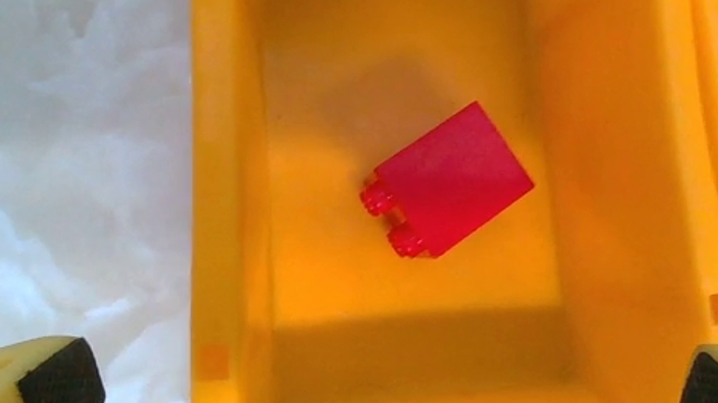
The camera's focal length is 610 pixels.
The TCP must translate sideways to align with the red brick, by 1.8 cm right.
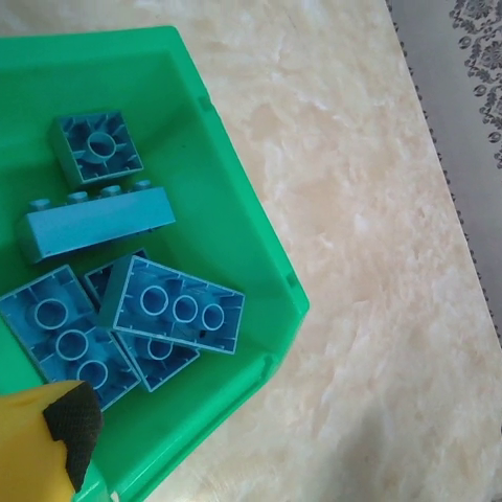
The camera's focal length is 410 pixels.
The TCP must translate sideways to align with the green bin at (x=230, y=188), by 3.1 cm left.
